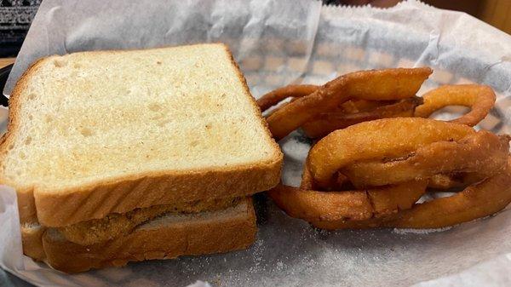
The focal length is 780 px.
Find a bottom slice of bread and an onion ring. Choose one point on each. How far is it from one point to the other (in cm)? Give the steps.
Bottom slice of bread: at (158, 240), depth ≈ 36.8 cm
Onion ring: at (376, 143), depth ≈ 36.1 cm
Difference in the image plane ≈ 11.1 cm
Depth difference = 36.8 - 36.1 = 0.7 cm
Straight-line distance = √(difference in the image plane² + depth difference²) = √(11.1² + 0.7²) = 11.1 cm
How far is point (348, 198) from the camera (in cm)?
37.3
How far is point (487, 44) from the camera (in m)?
0.47
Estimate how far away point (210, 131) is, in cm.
38.3
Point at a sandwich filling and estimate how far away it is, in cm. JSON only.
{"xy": [134, 220], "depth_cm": 36.1}
